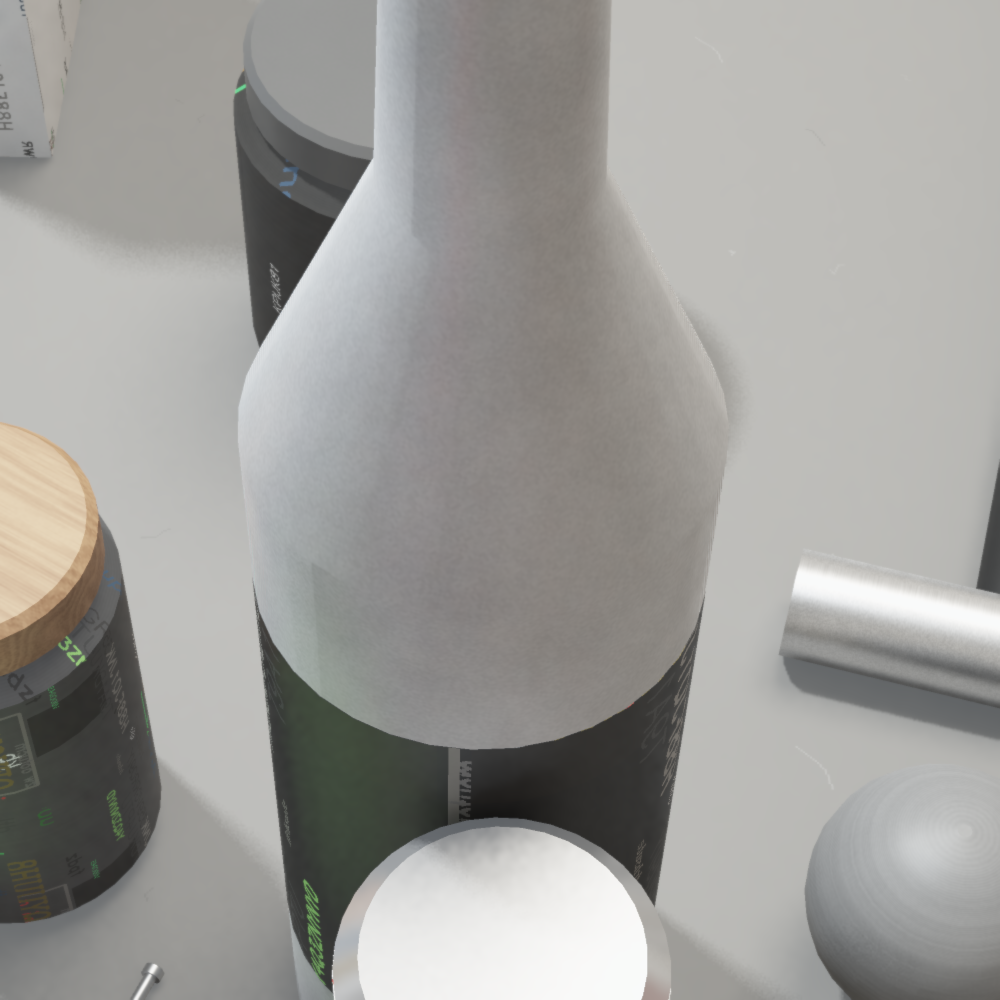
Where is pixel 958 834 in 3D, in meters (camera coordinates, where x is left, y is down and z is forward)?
(-0.092, 0.067, 0.447)

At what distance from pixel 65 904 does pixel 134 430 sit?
144 mm

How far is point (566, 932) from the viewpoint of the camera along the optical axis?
1.136 feet

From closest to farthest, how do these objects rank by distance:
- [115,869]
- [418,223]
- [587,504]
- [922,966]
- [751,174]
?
[418,223]
[587,504]
[922,966]
[115,869]
[751,174]

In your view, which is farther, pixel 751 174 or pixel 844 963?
pixel 751 174

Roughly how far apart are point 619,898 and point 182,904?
17.4 cm

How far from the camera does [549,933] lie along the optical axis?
0.346m

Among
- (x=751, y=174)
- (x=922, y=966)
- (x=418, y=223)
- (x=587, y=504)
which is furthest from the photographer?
(x=751, y=174)

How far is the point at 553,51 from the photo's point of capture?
27.1cm

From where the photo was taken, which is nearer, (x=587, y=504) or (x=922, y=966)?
(x=587, y=504)

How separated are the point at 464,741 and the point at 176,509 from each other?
0.236 metres

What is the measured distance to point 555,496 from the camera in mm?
313

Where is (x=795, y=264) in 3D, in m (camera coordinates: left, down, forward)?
(-0.083, -0.067, 0.627)

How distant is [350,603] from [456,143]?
7.8 cm

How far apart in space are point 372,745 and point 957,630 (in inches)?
8.16

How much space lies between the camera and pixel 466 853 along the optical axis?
355 mm

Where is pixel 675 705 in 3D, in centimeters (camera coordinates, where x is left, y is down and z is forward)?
(-3.0, 3.5, 37.4)

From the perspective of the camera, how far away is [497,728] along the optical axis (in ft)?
1.128

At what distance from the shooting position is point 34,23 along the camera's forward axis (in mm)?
617

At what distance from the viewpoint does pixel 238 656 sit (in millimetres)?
539

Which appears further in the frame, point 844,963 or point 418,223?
point 844,963

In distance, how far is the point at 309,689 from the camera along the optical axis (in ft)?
1.166

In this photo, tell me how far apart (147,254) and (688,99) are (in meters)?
0.170
